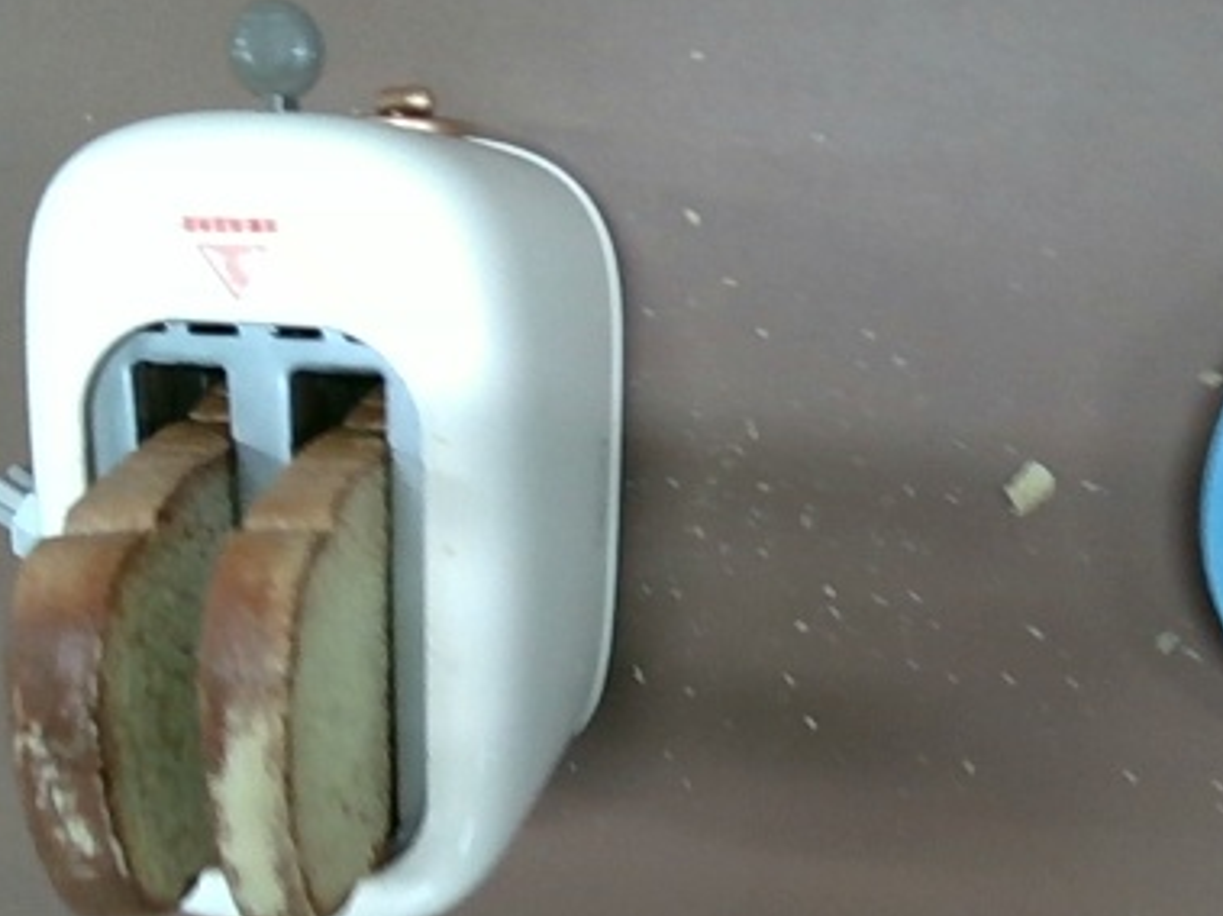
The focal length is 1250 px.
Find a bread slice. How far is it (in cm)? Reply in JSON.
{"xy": [111, 588], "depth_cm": 26.3}
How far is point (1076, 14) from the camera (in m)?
0.424
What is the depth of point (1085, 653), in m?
0.481
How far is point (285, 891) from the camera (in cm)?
27.4
